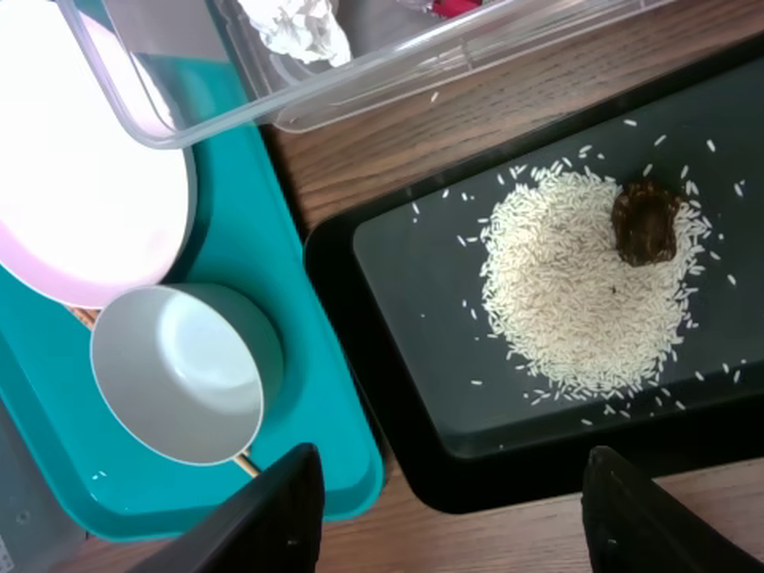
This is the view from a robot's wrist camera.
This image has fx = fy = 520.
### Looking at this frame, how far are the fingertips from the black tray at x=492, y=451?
~0.25 m

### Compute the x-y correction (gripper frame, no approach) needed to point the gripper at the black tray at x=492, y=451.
0.03 m right / 0.16 m down

